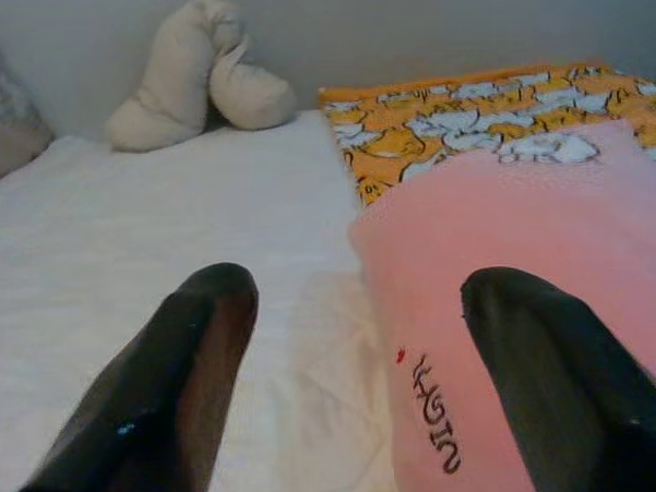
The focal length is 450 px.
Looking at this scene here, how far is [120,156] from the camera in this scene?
1031mm

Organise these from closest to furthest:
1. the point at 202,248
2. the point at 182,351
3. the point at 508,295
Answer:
the point at 182,351 → the point at 508,295 → the point at 202,248

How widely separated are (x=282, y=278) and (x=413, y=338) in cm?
29.0

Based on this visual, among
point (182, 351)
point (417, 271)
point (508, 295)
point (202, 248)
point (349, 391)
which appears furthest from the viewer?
point (202, 248)

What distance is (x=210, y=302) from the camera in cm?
8.1

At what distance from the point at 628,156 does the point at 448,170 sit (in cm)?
12.9

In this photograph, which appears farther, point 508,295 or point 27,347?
point 27,347

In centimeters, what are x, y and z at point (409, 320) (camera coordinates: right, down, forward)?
(4.9, 4.4, 26.3)

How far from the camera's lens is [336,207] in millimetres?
670

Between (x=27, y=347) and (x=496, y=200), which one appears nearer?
(x=496, y=200)

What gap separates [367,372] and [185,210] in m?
0.47

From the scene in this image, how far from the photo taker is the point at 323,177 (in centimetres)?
77.5

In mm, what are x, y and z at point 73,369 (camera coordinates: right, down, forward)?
(-248, 120, 432)

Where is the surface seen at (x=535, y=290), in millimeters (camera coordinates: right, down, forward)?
(40, 9, 85)

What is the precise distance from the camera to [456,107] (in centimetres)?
101.1

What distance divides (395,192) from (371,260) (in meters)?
0.07

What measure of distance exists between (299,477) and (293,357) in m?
0.12

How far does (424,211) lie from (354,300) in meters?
0.17

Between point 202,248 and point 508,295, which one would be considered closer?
point 508,295

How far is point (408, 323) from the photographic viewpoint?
0.862 ft

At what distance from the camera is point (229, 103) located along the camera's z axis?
1.06 meters

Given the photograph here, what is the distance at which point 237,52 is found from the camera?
1.05 metres

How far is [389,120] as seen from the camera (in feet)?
3.23
